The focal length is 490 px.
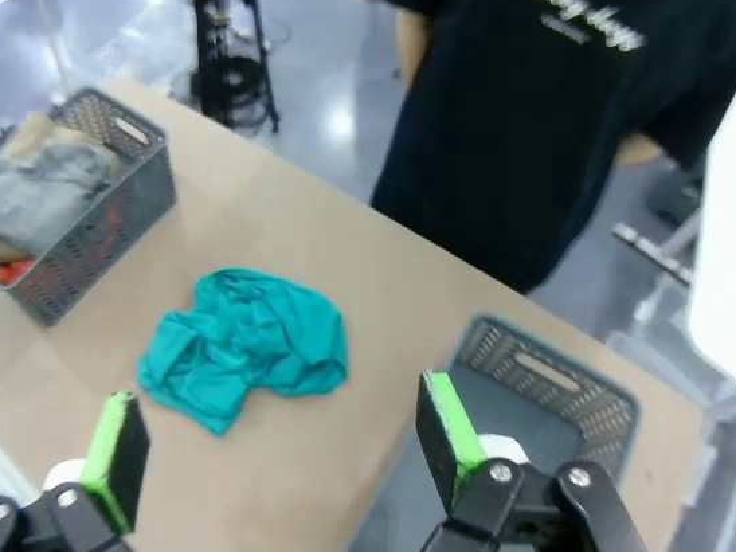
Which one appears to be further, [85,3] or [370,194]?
[85,3]

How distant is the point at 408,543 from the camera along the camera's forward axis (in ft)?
1.566

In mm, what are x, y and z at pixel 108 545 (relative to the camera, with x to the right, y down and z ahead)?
(-47, 49, 70)

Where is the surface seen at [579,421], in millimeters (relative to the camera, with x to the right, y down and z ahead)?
(260, 180, 546)

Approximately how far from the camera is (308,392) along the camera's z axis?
0.553 m

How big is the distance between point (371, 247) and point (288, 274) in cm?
12.0

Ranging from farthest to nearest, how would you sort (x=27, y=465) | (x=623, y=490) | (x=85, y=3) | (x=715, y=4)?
(x=85, y=3) → (x=623, y=490) → (x=27, y=465) → (x=715, y=4)

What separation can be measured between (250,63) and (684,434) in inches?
86.91

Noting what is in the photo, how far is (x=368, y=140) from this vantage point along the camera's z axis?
1970mm

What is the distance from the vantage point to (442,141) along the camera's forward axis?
25.01 inches

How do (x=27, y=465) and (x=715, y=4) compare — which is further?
(x=27, y=465)

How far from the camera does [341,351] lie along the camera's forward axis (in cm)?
57.7

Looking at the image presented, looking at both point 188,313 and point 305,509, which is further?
point 188,313

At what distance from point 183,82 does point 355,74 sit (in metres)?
0.810

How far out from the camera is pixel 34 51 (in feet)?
7.016

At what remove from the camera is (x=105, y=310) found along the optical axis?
578 millimetres

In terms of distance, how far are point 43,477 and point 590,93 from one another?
777 millimetres

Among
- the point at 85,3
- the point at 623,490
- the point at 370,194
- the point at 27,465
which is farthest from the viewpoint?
the point at 85,3

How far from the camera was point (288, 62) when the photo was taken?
7.205 ft

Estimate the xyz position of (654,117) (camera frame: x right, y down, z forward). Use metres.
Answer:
(0.347, -0.193, 0.499)

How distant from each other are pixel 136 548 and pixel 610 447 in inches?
21.19

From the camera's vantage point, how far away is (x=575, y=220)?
64.2cm

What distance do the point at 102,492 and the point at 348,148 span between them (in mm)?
1931
